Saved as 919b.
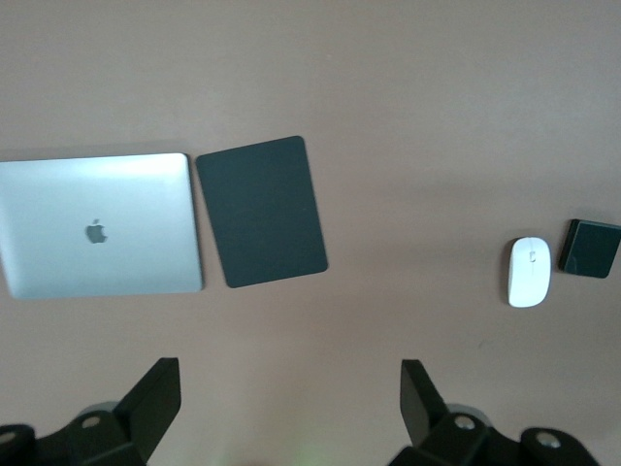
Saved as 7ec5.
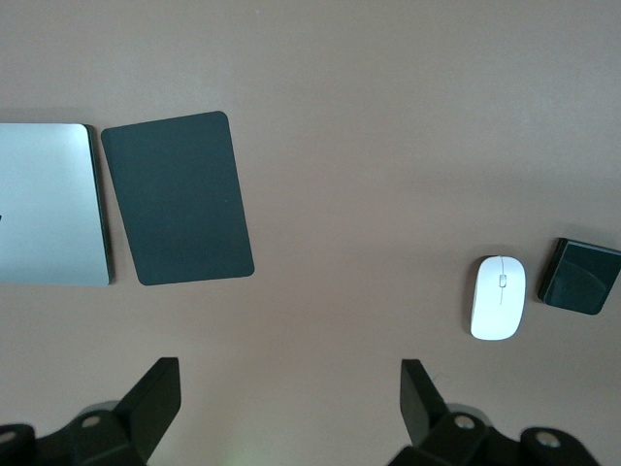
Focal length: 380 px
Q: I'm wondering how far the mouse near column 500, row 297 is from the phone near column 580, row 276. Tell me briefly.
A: About 10.1cm apart.
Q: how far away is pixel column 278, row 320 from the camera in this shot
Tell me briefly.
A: 50.9cm from the camera.
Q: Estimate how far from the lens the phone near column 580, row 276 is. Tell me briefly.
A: Depth: 44.9cm.
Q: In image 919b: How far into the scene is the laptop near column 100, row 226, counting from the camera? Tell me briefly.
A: Estimated at 56.1cm.
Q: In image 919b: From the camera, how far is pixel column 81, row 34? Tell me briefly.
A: Close to 51.3cm.
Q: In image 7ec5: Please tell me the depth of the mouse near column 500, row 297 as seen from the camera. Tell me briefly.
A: 44.9cm or so.
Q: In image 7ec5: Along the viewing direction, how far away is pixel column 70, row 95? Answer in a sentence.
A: Pixel column 70, row 95 sits about 45.3cm away.
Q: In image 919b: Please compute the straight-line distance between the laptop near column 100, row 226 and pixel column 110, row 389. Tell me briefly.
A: Looks like 28.5cm.
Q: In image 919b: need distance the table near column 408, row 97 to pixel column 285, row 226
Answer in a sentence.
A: It's about 25.8cm.
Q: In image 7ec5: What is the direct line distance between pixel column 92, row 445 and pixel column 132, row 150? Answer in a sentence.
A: It's about 43.9cm.
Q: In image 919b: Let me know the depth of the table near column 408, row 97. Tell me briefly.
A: Estimated at 53.2cm.
